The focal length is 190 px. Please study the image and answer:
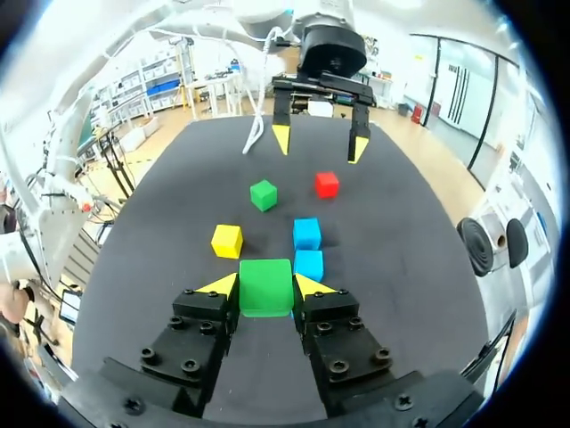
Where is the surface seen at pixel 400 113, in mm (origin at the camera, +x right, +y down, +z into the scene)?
(3091, -2261, 3356)

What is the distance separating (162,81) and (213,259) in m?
4.797

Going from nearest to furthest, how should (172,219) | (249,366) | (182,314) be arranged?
(182,314)
(249,366)
(172,219)

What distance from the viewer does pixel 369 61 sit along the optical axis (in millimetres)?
2925

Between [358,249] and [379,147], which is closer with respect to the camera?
[358,249]

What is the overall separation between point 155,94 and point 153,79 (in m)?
0.409

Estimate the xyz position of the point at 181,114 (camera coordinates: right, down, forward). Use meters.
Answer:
(-1.775, -1.805, 3.042)

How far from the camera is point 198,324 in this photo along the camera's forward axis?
0.058 metres

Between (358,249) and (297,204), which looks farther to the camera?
(297,204)

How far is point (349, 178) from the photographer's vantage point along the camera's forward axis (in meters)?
0.341

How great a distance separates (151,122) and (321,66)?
3.337 m

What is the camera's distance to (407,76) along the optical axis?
9.520ft

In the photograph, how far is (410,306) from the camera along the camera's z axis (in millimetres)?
169

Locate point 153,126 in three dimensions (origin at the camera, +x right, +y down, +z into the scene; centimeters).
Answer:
(-201.8, -137.8, 252.2)

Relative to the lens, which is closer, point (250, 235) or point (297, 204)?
point (250, 235)

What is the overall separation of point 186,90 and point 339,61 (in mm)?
4318

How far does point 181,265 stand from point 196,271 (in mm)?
26

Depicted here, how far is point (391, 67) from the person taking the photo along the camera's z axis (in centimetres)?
289.2

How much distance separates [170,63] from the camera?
273.3 centimetres

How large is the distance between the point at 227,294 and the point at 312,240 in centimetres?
16.0

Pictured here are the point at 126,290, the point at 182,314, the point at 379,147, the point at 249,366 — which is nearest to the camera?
the point at 182,314

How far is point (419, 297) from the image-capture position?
0.570 ft

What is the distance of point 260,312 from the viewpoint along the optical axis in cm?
9.0
